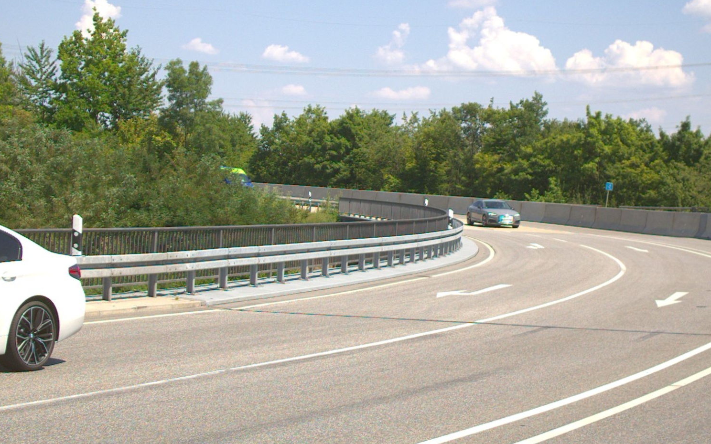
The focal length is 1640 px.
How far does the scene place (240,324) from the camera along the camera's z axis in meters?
21.4

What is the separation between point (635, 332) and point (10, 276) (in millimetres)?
10283

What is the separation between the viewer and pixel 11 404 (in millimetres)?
12970

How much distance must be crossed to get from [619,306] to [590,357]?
927 cm

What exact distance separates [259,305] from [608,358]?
26.7 feet

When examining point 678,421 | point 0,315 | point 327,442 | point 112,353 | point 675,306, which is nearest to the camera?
point 327,442

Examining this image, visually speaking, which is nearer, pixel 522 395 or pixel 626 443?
pixel 626 443

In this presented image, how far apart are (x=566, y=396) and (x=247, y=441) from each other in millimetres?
4276

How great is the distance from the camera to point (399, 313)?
2467cm

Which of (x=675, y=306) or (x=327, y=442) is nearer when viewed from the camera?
(x=327, y=442)

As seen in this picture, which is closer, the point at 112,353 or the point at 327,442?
the point at 327,442

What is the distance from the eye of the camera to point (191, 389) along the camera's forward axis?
47.2ft

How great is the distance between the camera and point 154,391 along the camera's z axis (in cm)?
1424

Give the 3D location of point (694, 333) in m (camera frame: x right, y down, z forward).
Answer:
(4.65, 1.52, 22.58)

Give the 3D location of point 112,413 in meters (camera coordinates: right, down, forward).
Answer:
(-1.90, 1.49, 12.74)

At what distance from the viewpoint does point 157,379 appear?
1506 cm

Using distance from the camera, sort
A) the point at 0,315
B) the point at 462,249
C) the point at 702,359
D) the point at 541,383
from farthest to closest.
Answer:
the point at 462,249 → the point at 702,359 → the point at 541,383 → the point at 0,315

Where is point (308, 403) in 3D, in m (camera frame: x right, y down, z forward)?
(-0.40, 1.52, 13.81)

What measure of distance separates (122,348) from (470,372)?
13.1 feet

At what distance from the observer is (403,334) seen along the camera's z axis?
825 inches

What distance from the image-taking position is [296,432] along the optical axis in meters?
11.8

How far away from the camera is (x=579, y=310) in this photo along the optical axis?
26.3 metres

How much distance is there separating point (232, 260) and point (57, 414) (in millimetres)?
14176
